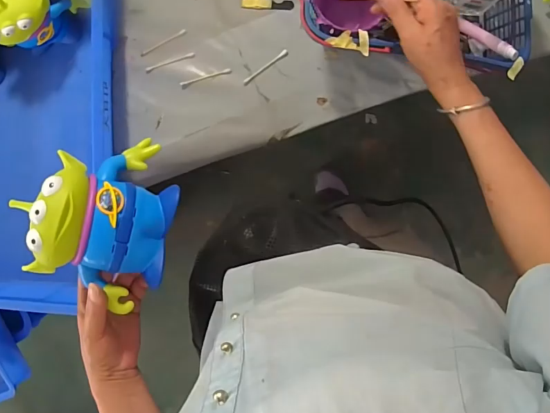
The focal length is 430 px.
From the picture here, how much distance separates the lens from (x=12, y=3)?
1.407 feet

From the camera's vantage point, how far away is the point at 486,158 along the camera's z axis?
1.156 feet

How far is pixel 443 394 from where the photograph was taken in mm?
166

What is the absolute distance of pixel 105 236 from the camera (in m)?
0.343

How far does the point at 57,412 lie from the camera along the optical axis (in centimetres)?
161.3

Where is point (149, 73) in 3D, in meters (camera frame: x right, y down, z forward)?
(-0.173, -0.189, 0.560)

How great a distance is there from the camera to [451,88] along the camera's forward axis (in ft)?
1.173

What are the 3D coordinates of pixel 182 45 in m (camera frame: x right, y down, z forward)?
(-0.125, -0.225, 0.552)

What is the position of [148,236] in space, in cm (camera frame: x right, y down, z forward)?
(-11.1, 2.5, 36.3)

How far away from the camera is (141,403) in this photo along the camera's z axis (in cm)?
39.9

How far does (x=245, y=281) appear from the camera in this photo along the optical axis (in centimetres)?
40.1

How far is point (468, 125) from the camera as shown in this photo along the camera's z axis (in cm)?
36.1
